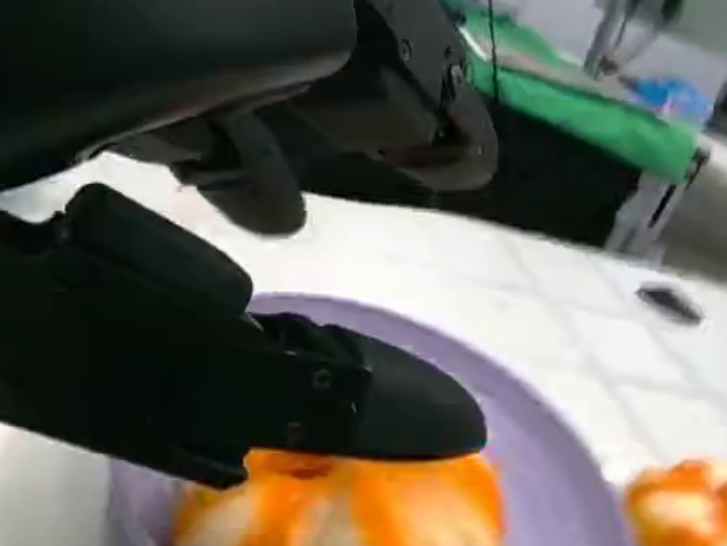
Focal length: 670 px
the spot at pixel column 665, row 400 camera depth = 16.9 inches
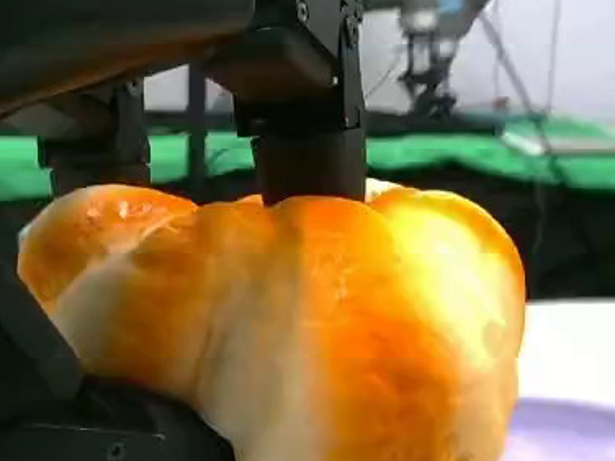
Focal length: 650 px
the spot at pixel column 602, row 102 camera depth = 82.3 inches
